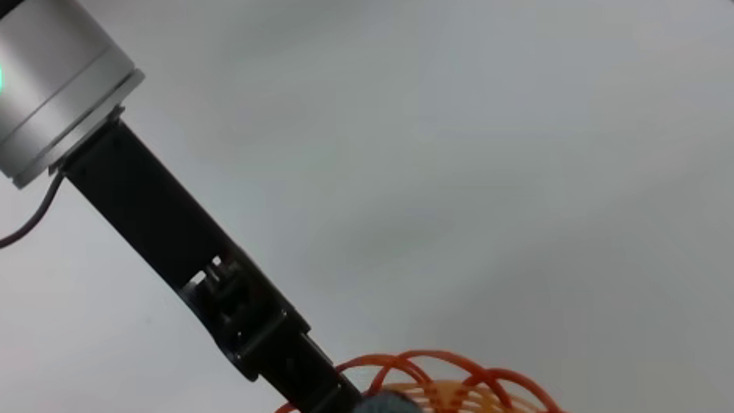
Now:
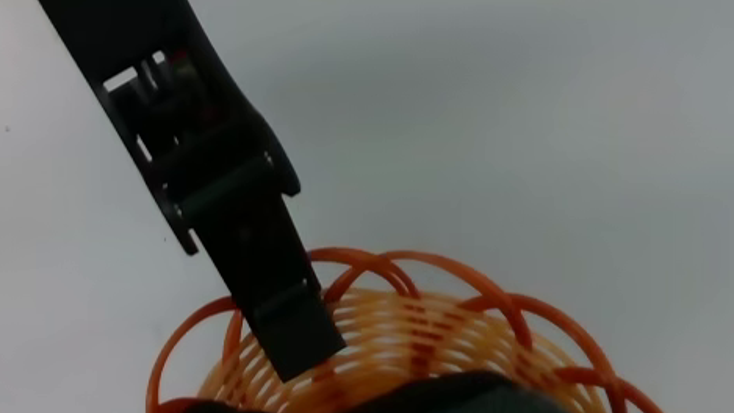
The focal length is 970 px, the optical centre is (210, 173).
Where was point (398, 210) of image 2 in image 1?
[460, 316]
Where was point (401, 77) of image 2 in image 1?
[442, 210]
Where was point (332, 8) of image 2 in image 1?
[378, 167]
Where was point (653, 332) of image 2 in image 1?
[688, 376]
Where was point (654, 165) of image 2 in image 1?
[662, 239]
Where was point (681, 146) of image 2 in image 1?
[681, 219]
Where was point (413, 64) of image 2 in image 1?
[450, 198]
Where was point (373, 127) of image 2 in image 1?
[428, 254]
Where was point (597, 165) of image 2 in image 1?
[614, 248]
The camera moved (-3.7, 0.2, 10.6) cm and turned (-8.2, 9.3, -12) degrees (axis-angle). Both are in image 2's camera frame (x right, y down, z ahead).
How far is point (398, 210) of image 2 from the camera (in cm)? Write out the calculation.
Match in image 1: (460, 316)
Lens distortion: small
Corrected for the turn = (460, 316) rotated by (8.2, -9.3, 12) degrees = (277, 206)
Parallax in x = 277 - 398 = -121 px
Pixels from centre = 277 - 210 = 67 px
Depth = (focal length * move right - pixels from centre * move ahead) / parallax = (970 * (-3.7) - 67 * 10.6) / (-121) = (-3589 - 710.2) / (-121) = -4299.2 / (-121) = 35.5 cm
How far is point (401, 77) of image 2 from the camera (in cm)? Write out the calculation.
Match in image 1: (442, 210)
Lens distortion: small
Corrected for the turn = (442, 210) rotated by (8.2, -9.3, 12) degrees = (283, 103)
Parallax in x = 283 - 401 = -118 px
Pixels from centre = 283 - 210 = 73 px
Depth = (focal length * move right - pixels from centre * move ahead) / parallax = (970 * (-3.7) - 73 * 10.6) / (-118) = (-3589 - 773.8) / (-118) = -4362.8 / (-118) = 37.0 cm
